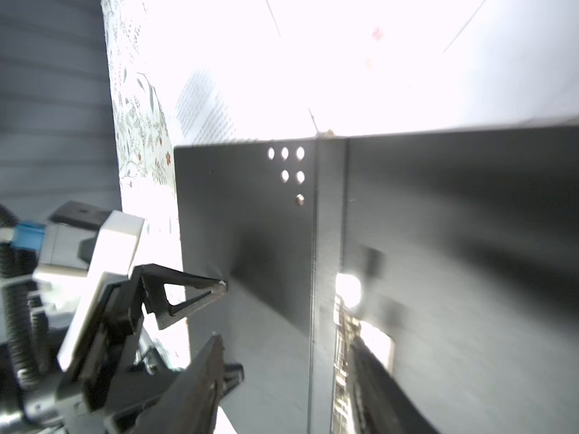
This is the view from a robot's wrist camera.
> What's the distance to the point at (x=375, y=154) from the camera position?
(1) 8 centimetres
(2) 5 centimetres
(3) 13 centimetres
(3) 13 centimetres
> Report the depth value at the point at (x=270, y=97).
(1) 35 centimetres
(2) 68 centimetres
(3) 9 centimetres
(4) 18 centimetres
(4) 18 centimetres
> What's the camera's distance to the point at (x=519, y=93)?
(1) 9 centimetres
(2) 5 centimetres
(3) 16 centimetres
(1) 9 centimetres
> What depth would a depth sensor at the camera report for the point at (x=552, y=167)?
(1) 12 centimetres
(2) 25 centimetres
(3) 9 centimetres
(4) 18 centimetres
(3) 9 centimetres
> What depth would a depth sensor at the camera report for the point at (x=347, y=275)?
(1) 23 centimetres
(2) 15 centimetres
(2) 15 centimetres
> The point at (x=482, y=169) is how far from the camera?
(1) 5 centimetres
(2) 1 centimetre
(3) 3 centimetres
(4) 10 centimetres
(4) 10 centimetres
